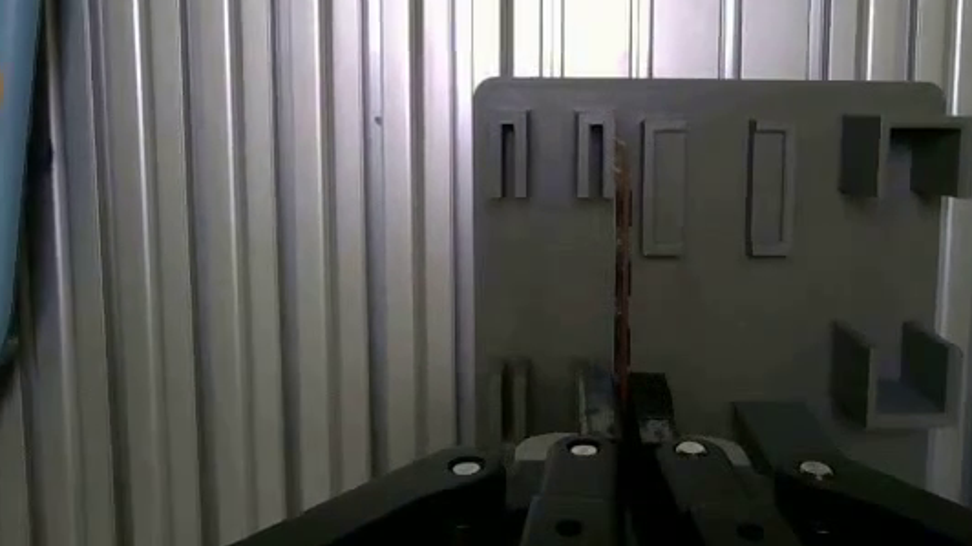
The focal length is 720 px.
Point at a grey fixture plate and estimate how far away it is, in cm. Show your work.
Pixel: (755, 258)
Edge pixels: (477, 276), (936, 282)
Size in pixels = √((936 − 477)² + (282 − 276)²) = 459 px
True size ≈ 20.5 cm
Distance from the camera = focal length × true size / size in pixels = 720 × 20.5 / 459 = 32.2 cm
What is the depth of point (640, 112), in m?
0.309
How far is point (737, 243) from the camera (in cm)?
31.6
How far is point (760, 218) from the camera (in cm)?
30.8
